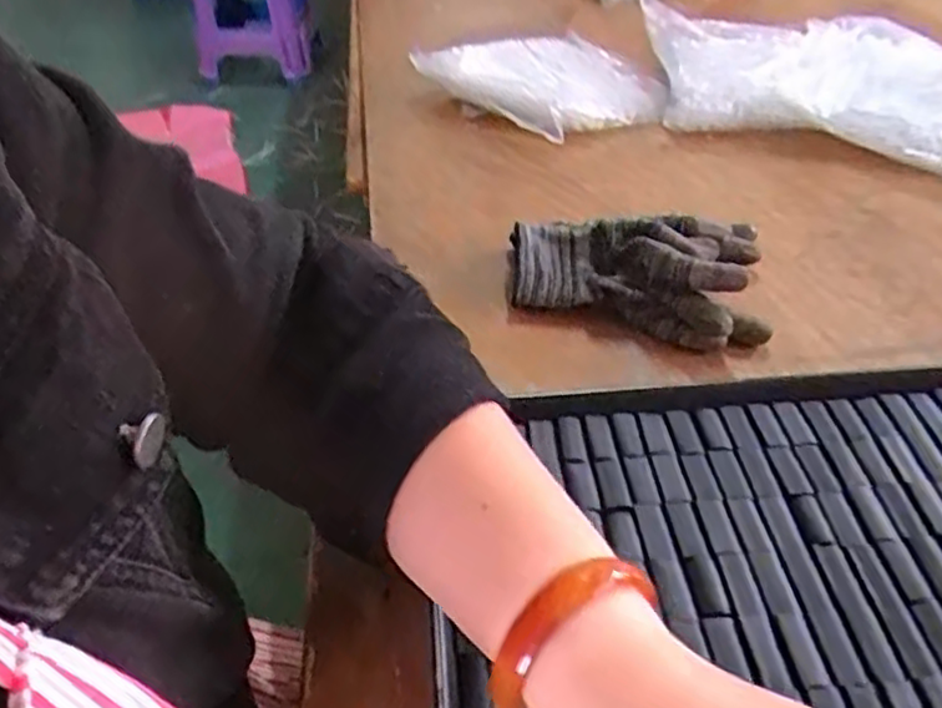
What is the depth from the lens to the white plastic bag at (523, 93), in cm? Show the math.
Edge pixels: (410, 54), (667, 97)
Actual size parallel to the image plane: about 26.3 cm
Size in the image = sqrt((667 - 410)^2 + (97 - 54)^2) = 261 px
Focal length: about 780 px
Distance = focal length * actual size / size in the image = 780 * 26.3 / 261 = 78.6 cm
